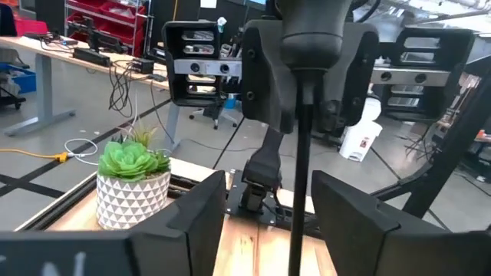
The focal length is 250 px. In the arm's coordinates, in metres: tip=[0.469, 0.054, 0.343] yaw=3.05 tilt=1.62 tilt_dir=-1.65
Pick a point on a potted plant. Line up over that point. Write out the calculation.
Potted plant: pixel (133, 172)
Where the gripper would land: (270, 183)
Offset right in the picture: about -0.164 m
Offset up in the picture: about 0.290 m
Picture right, in the arm's axes = (cos(yaw), sin(yaw)) = (cos(3.05), sin(3.05)) = (-0.996, 0.091)
Picture up, in the arm's axes = (-sin(yaw), cos(yaw)) = (-0.091, -0.996)
Move = offset right * picture right + offset up * picture up = -0.164 * (-0.996, 0.091) + 0.290 * (-0.091, -0.996) = (0.137, -0.304) m
Goal = tip + move = (0.469, 0.054) + (0.137, -0.304) = (0.606, -0.250) m
Distance to move = sqrt(0.137^2 + (-0.304)^2) = 0.333 m
Lined up already (within 0.02 m)? 0.333 >= 0.02, so no
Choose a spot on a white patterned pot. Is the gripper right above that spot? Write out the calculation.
White patterned pot: pixel (130, 200)
Where the gripper would land: (270, 183)
Offset right in the picture: about -0.162 m
Offset up in the picture: about 0.289 m (measured parallel to the ground, though from here the point appears below the landing spot)
Picture right, in the arm's axes = (cos(yaw), sin(yaw)) = (cos(3.05), sin(3.05)) = (-0.996, 0.091)
Picture up, in the arm's axes = (-sin(yaw), cos(yaw)) = (-0.091, -0.996)
Move = offset right * picture right + offset up * picture up = -0.162 * (-0.996, 0.091) + 0.289 * (-0.091, -0.996) = (0.135, -0.303) m
Goal = tip + move = (0.469, 0.054) + (0.135, -0.303) = (0.604, -0.249) m
Distance to move = sqrt(0.135^2 + (-0.303)^2) = 0.332 m
Lined up (within 0.02 m)? 0.332 >= 0.02, so no
